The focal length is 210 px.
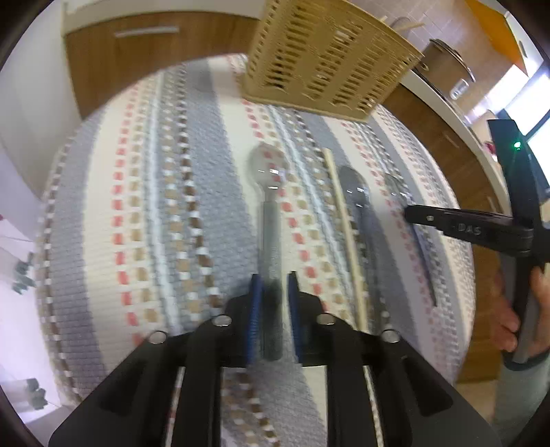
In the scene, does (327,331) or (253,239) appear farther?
(253,239)

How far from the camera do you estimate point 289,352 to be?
4.68 inches

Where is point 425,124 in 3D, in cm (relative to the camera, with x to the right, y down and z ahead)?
(49.4, -34.0, 50.4)

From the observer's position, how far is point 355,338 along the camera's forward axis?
68 millimetres

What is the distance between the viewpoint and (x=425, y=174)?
0.28 meters

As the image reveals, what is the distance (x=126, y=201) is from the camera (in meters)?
0.12

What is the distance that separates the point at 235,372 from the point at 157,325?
0.178 ft

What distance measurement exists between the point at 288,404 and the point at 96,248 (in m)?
0.16

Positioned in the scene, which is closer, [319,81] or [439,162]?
[319,81]

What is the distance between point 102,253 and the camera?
103 millimetres

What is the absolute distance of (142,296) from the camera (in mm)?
104

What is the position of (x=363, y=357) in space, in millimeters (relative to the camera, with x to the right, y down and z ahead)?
(34, 50, 66)

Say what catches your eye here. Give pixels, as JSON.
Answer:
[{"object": "clear spoon", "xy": [270, 220]}]

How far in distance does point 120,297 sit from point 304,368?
12.5 cm

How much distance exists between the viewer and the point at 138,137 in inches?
5.62

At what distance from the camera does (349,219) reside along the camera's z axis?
177mm

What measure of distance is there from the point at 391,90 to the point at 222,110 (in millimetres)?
215

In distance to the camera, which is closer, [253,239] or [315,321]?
[315,321]
